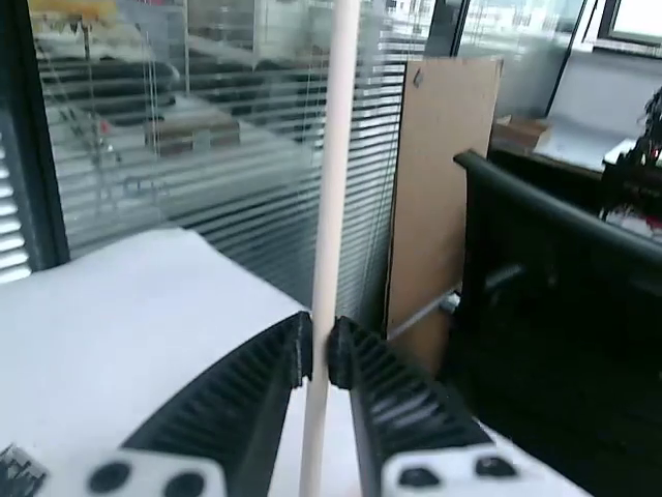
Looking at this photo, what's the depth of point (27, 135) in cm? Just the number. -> 51.3
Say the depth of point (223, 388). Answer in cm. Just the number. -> 9.9
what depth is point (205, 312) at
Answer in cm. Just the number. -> 54.6
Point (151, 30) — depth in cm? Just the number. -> 61.9
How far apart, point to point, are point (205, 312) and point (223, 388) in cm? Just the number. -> 46.8
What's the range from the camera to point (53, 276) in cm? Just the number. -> 56.3
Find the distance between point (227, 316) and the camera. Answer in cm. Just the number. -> 54.4
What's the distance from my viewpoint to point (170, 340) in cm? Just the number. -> 50.2
